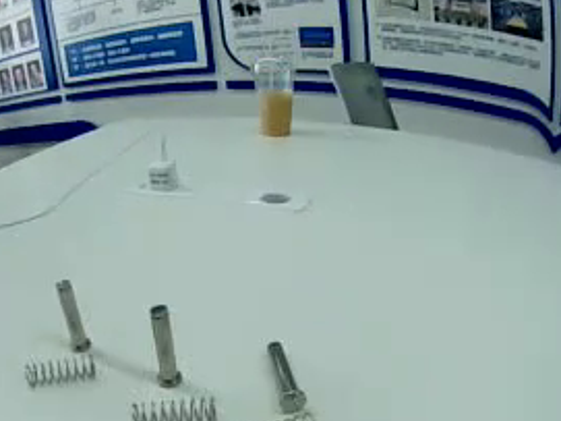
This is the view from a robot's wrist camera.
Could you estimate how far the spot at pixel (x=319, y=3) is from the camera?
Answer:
2.07 m
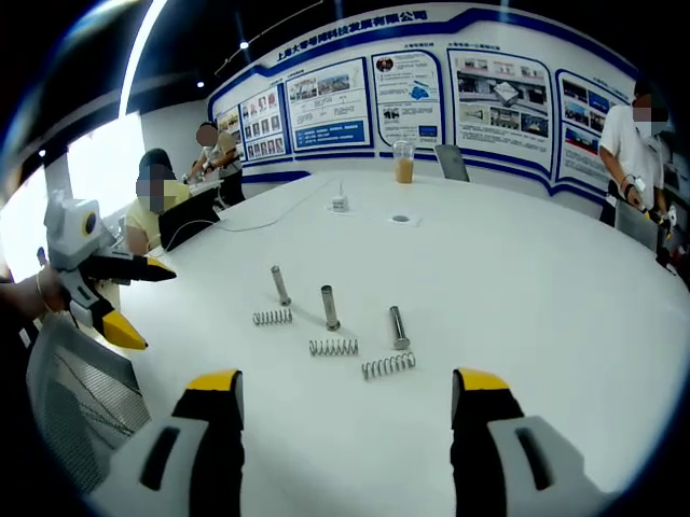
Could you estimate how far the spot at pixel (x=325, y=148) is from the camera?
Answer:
2.48 m
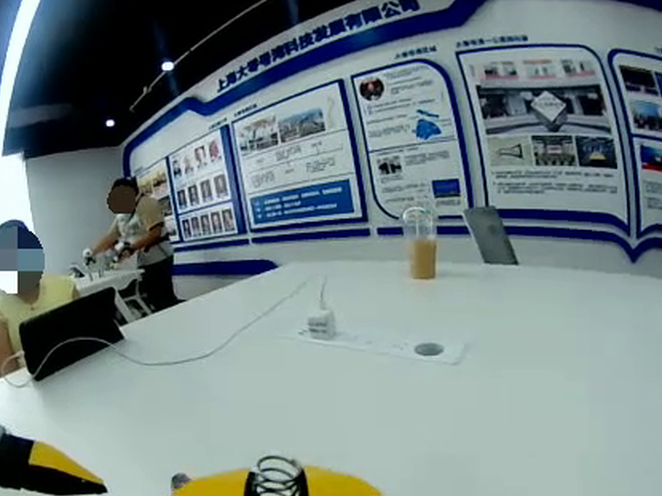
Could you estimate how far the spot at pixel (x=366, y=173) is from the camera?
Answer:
2.33 m
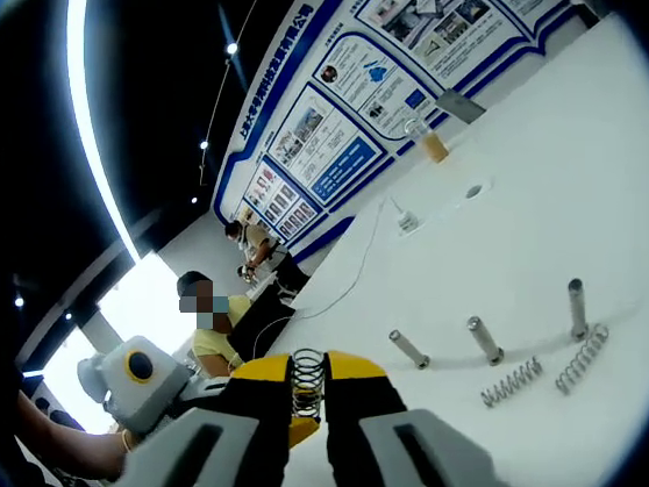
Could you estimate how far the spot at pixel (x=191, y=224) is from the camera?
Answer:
4.57 m
